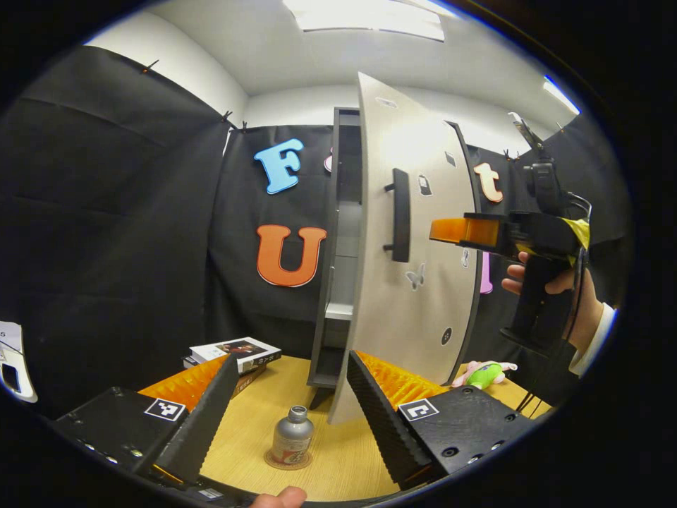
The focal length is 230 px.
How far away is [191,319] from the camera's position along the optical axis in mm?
786

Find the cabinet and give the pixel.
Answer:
(340,212)

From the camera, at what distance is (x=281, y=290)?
2.922ft

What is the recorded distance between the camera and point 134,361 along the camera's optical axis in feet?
1.661

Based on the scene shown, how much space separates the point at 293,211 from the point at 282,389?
79.4 cm

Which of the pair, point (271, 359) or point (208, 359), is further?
point (271, 359)

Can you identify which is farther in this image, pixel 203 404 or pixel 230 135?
pixel 230 135

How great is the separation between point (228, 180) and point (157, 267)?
1.934 feet

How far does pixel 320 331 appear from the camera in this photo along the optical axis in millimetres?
461

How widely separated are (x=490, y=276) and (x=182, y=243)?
138.0 cm

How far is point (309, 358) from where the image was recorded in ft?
2.812

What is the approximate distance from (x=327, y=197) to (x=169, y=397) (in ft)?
3.179

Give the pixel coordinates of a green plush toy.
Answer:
[481,372]

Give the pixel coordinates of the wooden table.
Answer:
(336, 466)

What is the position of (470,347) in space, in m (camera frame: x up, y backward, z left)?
(-0.484, -0.852, -0.650)

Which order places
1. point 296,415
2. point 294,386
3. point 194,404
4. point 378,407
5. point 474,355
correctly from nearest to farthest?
point 194,404
point 378,407
point 296,415
point 294,386
point 474,355

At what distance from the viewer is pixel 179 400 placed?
67mm

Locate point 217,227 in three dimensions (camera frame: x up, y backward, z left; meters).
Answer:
(0.143, -0.930, 0.555)

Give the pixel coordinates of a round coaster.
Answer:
[273,463]

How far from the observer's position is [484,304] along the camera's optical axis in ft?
2.849

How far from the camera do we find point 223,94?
1.327m

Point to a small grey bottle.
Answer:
[291,442]
